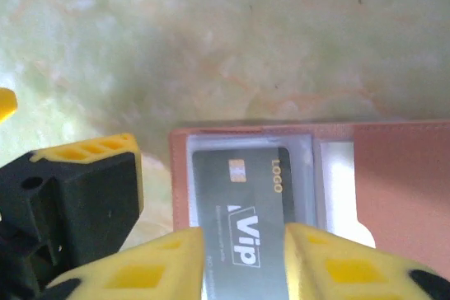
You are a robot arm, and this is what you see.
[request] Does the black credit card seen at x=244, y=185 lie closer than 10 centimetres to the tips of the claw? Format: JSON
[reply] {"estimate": true}
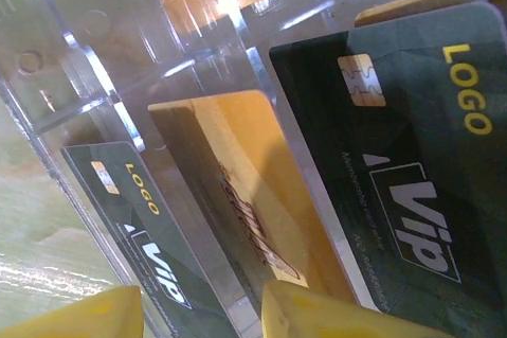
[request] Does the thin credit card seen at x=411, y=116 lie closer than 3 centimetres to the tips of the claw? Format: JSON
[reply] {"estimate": false}
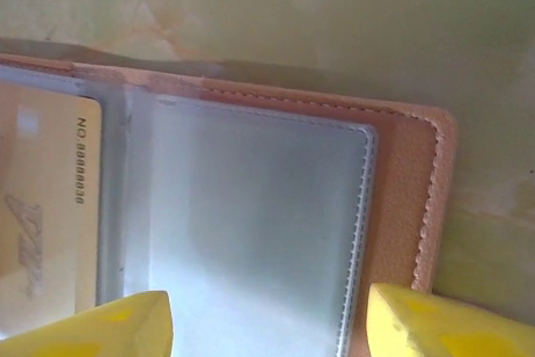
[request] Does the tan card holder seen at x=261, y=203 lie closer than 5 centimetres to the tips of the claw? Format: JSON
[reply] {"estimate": true}
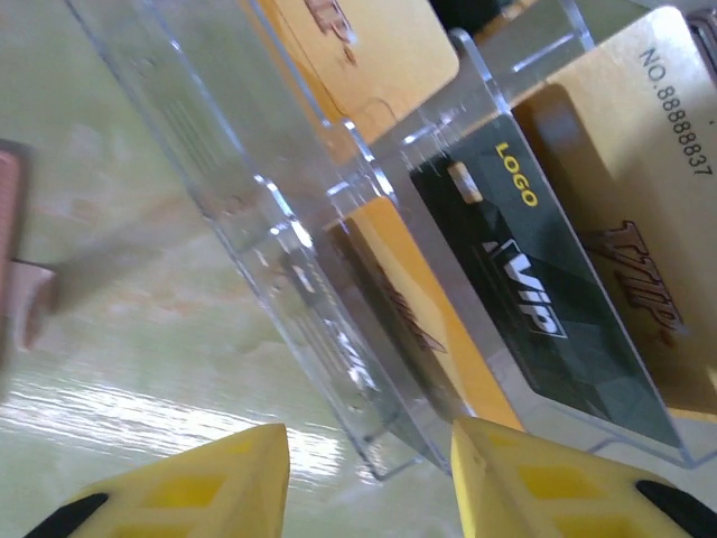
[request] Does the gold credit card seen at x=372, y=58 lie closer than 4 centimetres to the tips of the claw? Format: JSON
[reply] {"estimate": false}
